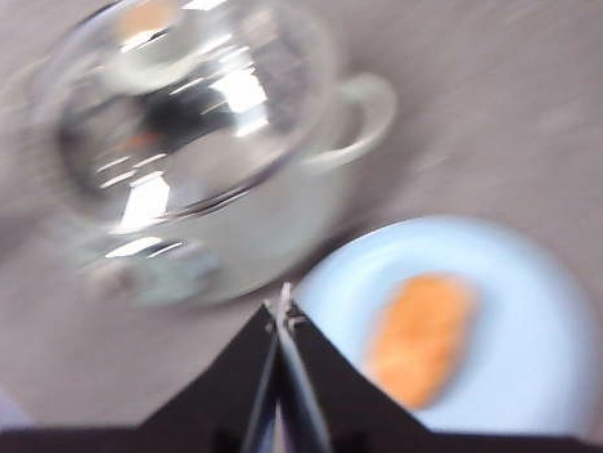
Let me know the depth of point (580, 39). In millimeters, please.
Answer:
546
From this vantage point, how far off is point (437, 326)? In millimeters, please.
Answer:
376
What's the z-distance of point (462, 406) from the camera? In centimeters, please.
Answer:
39.9
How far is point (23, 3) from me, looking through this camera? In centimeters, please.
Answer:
74.9
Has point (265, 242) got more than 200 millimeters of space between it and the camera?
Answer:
Yes.
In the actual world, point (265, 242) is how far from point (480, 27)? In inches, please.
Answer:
13.3
